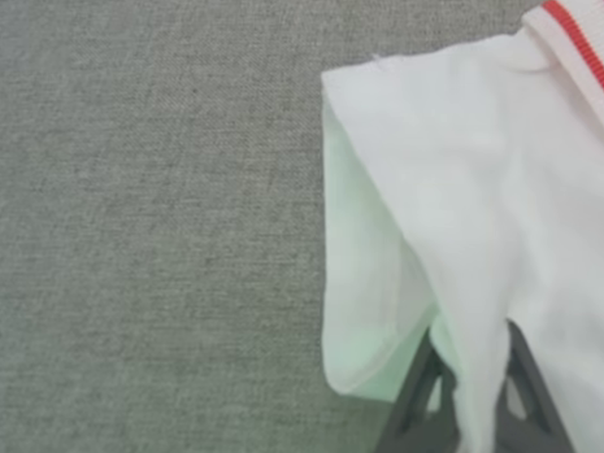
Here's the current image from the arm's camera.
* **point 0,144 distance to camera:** 19 cm
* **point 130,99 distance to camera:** 19 cm
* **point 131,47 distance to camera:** 20 cm
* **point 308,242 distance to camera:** 15 cm
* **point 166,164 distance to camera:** 17 cm
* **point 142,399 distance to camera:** 14 cm
